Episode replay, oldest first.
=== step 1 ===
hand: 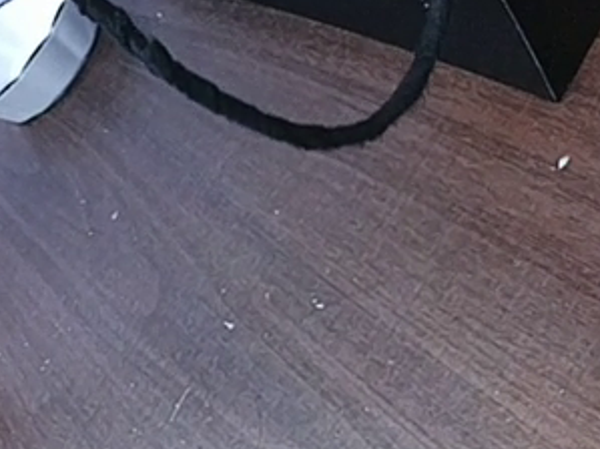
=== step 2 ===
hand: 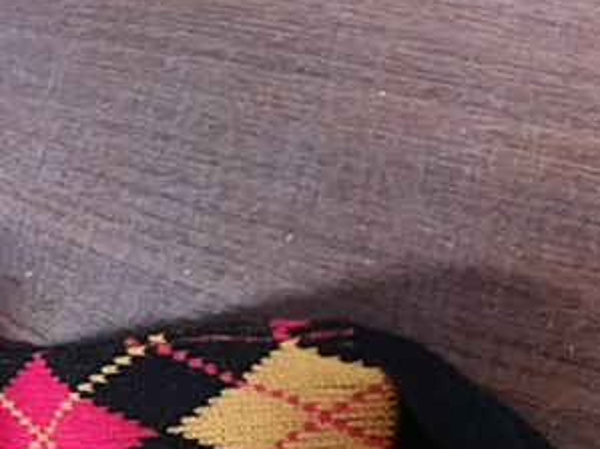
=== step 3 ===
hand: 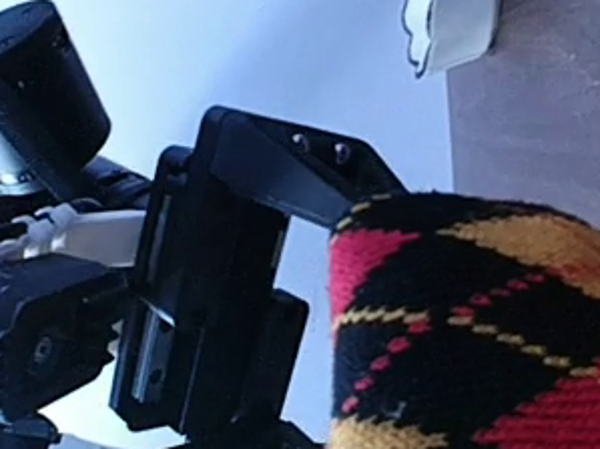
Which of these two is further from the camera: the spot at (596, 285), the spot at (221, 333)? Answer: the spot at (221, 333)
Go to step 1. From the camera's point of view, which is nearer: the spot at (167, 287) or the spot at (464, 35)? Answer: the spot at (464, 35)
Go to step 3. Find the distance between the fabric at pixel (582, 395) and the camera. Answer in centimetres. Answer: approximately 7.9 cm
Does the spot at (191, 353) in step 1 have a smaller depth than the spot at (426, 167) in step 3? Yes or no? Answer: yes
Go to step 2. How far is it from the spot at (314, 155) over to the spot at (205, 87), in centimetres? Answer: approximately 3.0 cm
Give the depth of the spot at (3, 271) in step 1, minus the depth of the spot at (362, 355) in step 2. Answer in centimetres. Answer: 33.5 cm
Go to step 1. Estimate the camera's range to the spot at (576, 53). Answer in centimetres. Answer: approximately 24.5 cm
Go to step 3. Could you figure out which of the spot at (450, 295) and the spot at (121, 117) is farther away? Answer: the spot at (121, 117)
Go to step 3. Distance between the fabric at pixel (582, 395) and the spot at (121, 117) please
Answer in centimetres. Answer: approximately 63.3 cm
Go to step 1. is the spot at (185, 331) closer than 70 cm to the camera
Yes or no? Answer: yes
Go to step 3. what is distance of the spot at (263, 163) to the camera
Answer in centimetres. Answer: approximately 19.7 cm
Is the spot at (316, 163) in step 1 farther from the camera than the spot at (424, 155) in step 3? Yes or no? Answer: no
